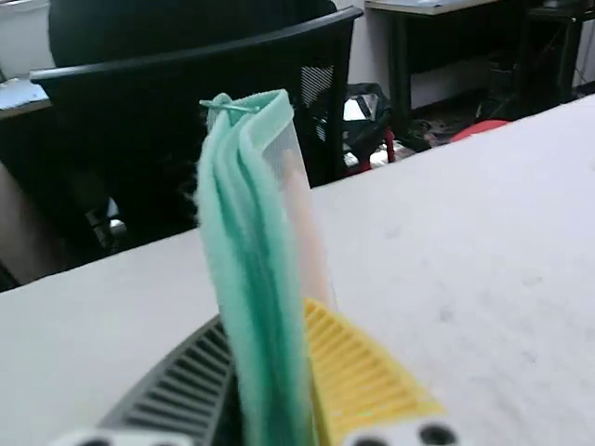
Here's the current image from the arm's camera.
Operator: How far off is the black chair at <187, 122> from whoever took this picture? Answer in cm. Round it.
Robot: 71 cm.
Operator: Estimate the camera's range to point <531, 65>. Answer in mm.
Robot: 2031 mm.
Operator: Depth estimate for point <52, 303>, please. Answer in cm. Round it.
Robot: 47 cm.
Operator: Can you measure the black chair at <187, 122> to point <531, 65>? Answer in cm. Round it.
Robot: 196 cm.
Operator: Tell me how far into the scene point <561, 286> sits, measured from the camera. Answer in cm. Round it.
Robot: 36 cm.
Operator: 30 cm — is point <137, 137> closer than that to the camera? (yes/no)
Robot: No.
